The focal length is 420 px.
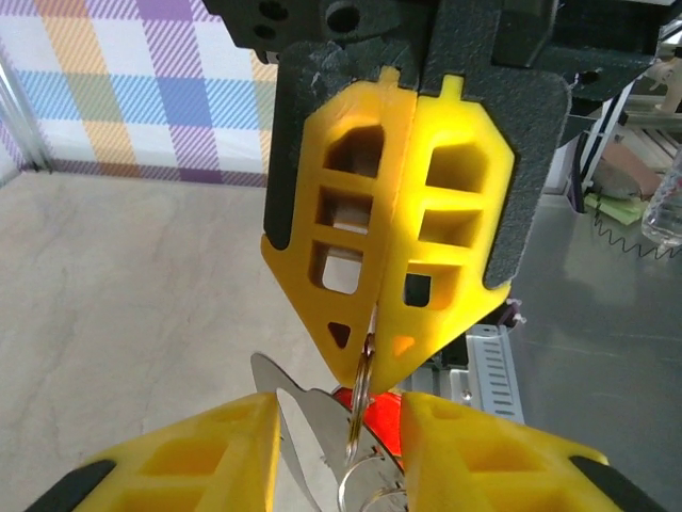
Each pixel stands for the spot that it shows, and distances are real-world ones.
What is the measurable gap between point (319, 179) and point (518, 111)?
0.04m

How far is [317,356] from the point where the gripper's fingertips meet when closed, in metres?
0.39

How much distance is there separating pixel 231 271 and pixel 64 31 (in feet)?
1.72

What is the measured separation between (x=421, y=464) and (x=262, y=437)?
0.089 ft

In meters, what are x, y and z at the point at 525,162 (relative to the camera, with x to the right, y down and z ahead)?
(0.035, -0.017, 0.076)

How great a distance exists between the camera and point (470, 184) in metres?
0.08

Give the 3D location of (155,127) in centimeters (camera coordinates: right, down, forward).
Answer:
(-34.3, -24.8, 79.3)

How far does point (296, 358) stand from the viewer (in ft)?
1.55

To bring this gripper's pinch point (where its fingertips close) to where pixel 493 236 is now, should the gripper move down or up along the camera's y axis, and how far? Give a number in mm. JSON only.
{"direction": "up", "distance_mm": 39}

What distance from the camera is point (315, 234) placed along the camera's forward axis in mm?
84

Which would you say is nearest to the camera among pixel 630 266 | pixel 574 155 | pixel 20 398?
pixel 20 398

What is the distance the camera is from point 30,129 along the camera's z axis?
803 mm

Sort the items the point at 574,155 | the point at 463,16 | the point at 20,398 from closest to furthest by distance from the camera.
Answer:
the point at 463,16, the point at 20,398, the point at 574,155

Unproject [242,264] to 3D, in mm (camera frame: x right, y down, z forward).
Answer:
(-131, 9, 594)

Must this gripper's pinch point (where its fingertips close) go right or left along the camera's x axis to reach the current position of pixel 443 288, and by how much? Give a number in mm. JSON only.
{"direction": "right", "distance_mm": 22}

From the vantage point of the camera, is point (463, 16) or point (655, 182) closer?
point (463, 16)

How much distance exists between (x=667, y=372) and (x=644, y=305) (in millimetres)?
106

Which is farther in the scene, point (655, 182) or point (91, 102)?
point (91, 102)

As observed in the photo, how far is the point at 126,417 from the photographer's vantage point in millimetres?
416

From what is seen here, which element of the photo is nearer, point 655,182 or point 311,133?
point 311,133

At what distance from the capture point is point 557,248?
0.62m

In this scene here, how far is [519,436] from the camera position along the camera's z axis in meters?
0.07

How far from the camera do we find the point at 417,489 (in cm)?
7.0

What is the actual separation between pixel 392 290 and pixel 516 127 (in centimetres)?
3.8

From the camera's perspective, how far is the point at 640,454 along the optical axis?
39.0 cm

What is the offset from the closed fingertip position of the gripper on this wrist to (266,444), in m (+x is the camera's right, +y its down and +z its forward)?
(-0.013, -0.002, -0.019)

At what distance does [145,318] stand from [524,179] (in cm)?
52.4
